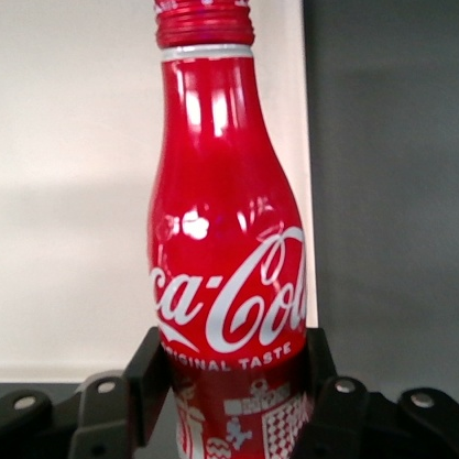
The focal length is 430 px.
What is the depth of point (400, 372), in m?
0.283
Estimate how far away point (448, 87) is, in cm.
24.6
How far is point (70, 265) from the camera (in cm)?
29.0
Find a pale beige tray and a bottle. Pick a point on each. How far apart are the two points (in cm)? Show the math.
Pale beige tray: pixel (31, 104), depth ≈ 27.1 cm
Bottle: pixel (225, 225), depth ≈ 11.1 cm
Difference across the image ≈ 15.4 cm
Depth difference = 27.1 - 11.1 = 16.0 cm
Total distance = √(difference across the image² + depth difference²) = √(15.4² + 16.0²) = 22.2 cm
